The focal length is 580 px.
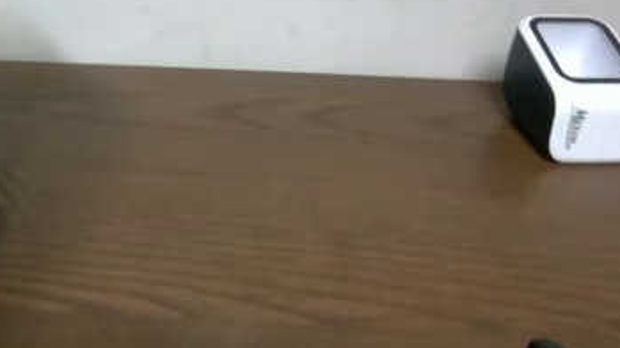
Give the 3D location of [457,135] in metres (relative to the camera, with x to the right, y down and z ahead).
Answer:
(0.128, -0.034, 0.528)

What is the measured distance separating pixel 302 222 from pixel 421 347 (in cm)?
11.8

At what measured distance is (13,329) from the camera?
29.3cm

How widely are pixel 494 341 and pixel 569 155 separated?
0.221m

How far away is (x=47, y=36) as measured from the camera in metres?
0.572

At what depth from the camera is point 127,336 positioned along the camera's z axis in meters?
0.300

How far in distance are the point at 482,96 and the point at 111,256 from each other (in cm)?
41.0

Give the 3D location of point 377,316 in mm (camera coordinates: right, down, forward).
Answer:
(37, 80, 333)

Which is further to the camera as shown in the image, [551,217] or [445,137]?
[445,137]

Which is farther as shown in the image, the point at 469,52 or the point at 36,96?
the point at 469,52

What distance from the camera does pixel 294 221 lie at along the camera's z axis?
0.399 metres

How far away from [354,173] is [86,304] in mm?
227

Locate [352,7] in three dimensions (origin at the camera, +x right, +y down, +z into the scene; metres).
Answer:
(0.040, -0.163, 0.574)

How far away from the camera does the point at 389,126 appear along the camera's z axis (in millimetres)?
530

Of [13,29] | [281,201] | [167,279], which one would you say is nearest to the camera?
[167,279]

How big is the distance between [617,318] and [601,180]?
160mm

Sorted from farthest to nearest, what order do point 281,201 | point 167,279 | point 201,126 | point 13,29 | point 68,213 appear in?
point 13,29
point 201,126
point 281,201
point 68,213
point 167,279

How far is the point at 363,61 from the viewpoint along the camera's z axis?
1.992 ft

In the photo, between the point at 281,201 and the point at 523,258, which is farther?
the point at 281,201

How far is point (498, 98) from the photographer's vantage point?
601 mm

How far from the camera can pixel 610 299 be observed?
0.368 metres

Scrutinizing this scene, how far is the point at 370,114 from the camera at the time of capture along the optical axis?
54.7cm

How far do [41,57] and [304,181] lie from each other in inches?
13.44
